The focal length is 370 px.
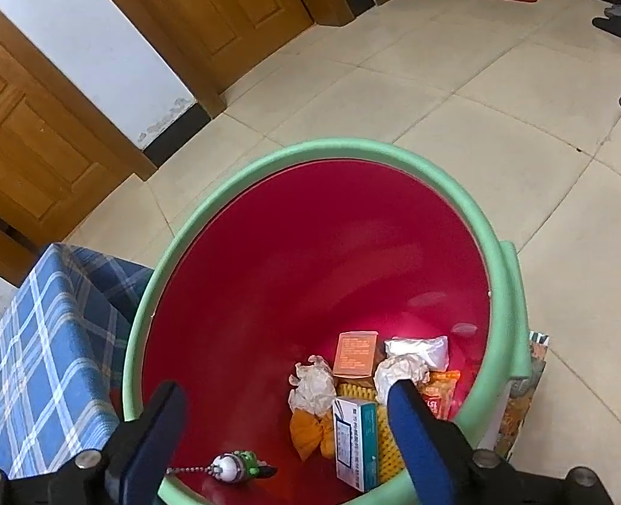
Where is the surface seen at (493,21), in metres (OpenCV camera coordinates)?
(0.810, -1.026, 1.244)

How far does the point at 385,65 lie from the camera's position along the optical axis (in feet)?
4.357

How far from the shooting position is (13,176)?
146.3 cm

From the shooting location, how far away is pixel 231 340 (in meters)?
0.316

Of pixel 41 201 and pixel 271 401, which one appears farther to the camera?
pixel 41 201

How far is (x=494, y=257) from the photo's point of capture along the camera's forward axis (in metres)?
0.160

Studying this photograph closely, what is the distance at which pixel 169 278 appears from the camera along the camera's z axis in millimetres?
266

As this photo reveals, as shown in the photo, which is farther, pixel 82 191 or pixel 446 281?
pixel 82 191

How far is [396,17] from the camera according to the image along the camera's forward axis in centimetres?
157.6

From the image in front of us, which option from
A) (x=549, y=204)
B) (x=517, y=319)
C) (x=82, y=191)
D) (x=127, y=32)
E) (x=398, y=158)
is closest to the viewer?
(x=517, y=319)

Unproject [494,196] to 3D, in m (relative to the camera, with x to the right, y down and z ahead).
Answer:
(0.437, -0.142, 0.797)

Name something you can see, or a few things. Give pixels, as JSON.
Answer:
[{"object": "keychain toy", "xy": [237, 467]}]

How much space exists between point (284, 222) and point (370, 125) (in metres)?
0.953

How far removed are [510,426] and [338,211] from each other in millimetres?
276

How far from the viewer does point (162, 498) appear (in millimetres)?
143

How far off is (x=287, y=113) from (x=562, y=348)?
1239 millimetres

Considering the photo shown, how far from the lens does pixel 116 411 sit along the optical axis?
0.644ft

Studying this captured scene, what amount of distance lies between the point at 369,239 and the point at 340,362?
0.151 metres
